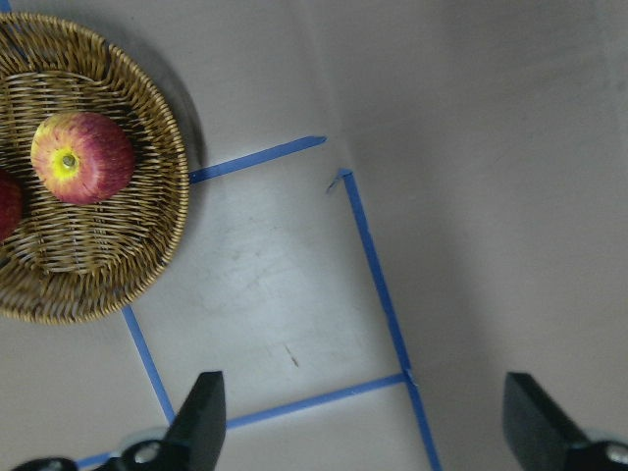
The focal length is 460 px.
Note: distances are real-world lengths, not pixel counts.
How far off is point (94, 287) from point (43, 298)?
4.6 centimetres

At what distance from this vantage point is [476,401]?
45.6 cm

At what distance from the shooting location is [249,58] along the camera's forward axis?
38.3cm

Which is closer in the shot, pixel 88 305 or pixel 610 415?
pixel 88 305

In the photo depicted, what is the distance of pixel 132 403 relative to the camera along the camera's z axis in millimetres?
461

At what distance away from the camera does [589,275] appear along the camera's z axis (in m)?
0.426

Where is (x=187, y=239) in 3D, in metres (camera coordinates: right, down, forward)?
(-0.124, 0.005, 0.421)

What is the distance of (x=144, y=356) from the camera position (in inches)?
17.67

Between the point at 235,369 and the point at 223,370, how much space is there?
0.012 m

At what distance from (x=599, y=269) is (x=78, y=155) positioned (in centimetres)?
45.8

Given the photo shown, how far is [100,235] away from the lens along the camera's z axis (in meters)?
0.417

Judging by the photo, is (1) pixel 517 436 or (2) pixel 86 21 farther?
(2) pixel 86 21

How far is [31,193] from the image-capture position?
0.408 m

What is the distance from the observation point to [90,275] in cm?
42.4

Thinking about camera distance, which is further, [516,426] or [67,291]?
[67,291]

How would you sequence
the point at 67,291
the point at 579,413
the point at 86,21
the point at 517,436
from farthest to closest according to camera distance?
1. the point at 579,413
2. the point at 67,291
3. the point at 86,21
4. the point at 517,436

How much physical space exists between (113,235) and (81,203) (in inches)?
2.27

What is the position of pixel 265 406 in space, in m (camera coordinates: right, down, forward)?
(-0.057, 0.173, 0.460)

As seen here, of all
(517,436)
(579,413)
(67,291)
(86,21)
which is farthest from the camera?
(579,413)

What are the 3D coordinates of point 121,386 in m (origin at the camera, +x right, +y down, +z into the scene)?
(-0.201, 0.151, 0.457)

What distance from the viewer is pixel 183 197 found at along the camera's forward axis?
1.225ft

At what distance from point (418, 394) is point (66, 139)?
38.6cm

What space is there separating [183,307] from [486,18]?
36.9 centimetres
